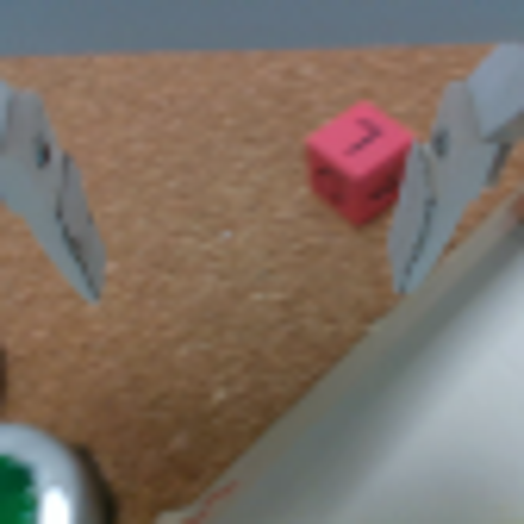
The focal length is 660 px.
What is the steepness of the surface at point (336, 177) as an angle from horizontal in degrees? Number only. 89
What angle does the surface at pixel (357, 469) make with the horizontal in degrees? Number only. 1
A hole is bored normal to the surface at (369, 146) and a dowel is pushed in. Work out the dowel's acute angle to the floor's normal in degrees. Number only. 9
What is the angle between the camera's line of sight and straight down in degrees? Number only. 31
